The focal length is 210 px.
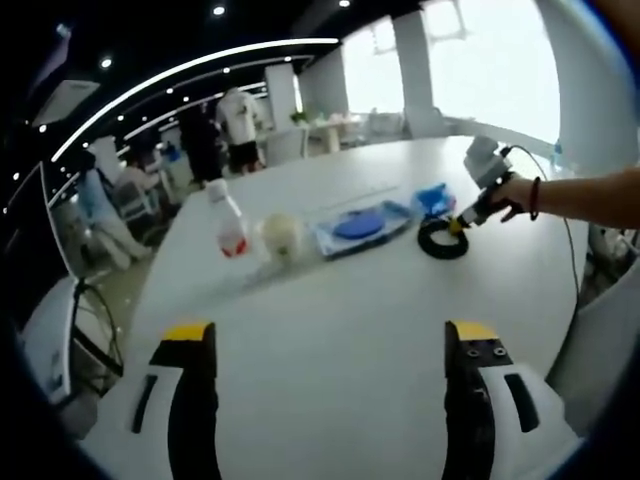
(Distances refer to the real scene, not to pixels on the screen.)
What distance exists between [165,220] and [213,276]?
2.686 meters

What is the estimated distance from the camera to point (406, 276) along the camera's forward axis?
0.304 metres

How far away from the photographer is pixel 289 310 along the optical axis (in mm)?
282

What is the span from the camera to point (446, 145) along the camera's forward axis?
3.623ft

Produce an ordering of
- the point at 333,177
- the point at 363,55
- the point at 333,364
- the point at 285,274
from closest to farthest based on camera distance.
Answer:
the point at 333,364 → the point at 285,274 → the point at 333,177 → the point at 363,55

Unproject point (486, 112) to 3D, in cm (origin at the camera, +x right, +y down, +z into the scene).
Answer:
(174.5, -135.0, 156.3)

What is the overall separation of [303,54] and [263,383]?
19.560 ft

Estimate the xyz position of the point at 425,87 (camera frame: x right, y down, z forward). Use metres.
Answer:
(1.325, -2.013, 2.169)

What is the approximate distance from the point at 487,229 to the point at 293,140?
1.579 m

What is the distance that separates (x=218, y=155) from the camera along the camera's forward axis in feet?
7.029

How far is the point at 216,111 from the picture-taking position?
202.5cm

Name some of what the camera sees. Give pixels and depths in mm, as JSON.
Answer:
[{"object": "red label", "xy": [234, 245], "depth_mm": 292}, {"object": "white round tabletop", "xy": [330, 330], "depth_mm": 248}]

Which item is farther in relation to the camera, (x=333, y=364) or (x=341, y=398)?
(x=333, y=364)

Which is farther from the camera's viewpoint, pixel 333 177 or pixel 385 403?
pixel 333 177

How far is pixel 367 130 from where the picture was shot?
2.504 meters

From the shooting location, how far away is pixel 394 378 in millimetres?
180

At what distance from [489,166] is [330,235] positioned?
31.9cm

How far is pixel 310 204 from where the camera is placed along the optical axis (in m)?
0.564
